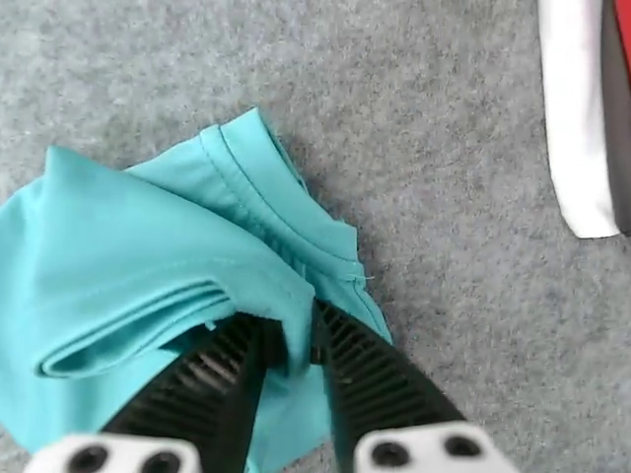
| camera proximity the spot at <195, 151> vs the spot at <529, 224> | The spot at <195, 151>. |
| the spot at <429, 87> to the spot at <592, 136> straight line | 7 cm. |
| the spot at <592, 136> distance from viewpoint | 18 cm. |
